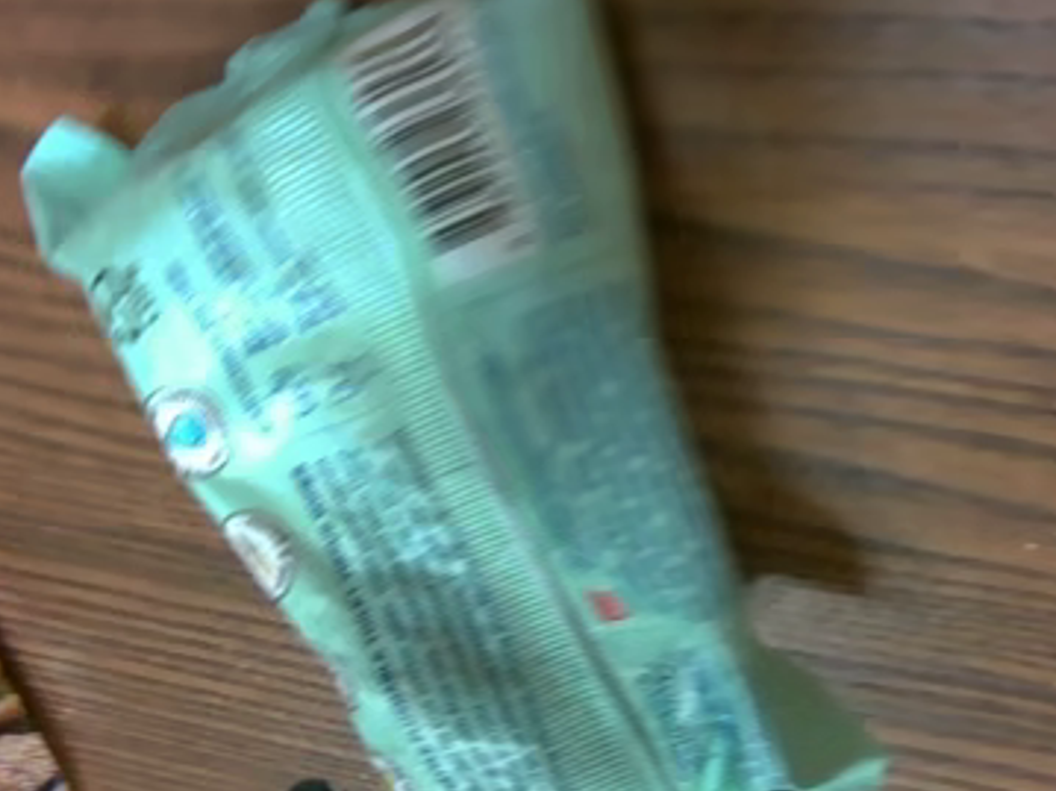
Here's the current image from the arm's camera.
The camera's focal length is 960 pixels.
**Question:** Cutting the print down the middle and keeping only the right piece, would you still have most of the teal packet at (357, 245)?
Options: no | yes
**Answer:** no

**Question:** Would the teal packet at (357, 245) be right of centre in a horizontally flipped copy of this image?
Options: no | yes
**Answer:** yes

